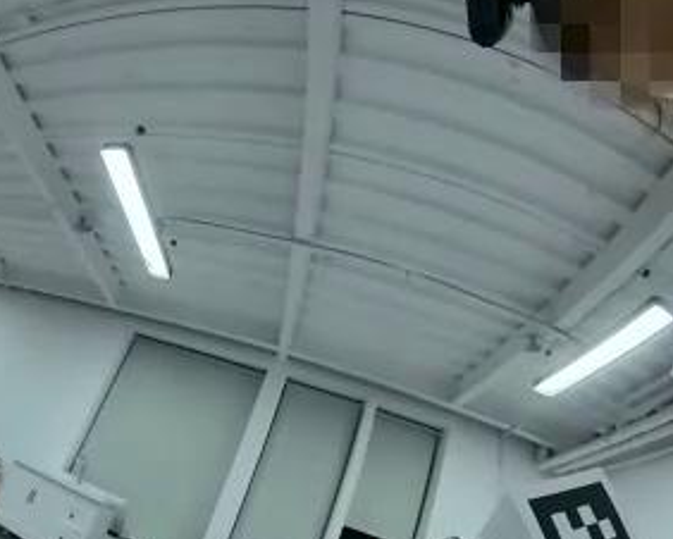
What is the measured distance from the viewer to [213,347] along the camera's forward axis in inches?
142.97

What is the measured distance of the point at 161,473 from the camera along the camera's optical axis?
8.856 feet

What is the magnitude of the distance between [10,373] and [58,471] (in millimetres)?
1422

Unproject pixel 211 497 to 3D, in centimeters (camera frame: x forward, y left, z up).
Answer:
(269.3, 101.2, -203.7)

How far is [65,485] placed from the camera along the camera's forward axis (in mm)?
1914

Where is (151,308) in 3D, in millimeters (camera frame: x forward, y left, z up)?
(3537, 1918, -333)

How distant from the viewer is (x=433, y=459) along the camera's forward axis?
11.343 feet

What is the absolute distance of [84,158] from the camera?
2300 millimetres

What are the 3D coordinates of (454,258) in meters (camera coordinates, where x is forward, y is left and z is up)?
(2.611, -0.771, 0.089)

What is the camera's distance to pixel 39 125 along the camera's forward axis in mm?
2068

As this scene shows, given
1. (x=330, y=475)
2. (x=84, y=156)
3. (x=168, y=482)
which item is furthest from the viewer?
(x=330, y=475)

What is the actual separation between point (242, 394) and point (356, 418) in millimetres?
1175

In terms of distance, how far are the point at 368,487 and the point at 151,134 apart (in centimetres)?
337.8

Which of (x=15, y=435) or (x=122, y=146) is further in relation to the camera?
(x=15, y=435)

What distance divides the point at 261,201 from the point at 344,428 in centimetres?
224.3

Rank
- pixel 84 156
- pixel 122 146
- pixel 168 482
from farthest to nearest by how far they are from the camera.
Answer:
pixel 168 482 → pixel 84 156 → pixel 122 146

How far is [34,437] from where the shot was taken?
2.469 m

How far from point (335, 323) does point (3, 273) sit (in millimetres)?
4212

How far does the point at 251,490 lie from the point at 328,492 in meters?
0.722

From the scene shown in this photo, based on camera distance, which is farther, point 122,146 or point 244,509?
point 244,509

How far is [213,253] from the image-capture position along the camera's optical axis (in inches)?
117.23

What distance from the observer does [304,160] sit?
200.6 centimetres
